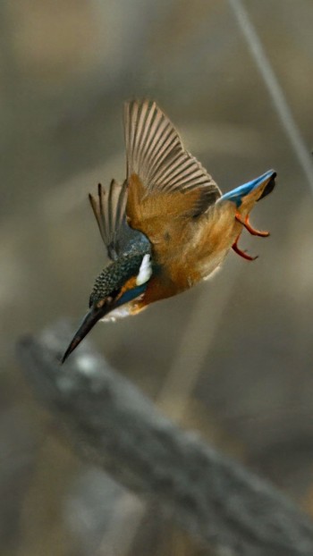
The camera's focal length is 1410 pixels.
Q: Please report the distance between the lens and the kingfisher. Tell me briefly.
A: About 0.834 m.
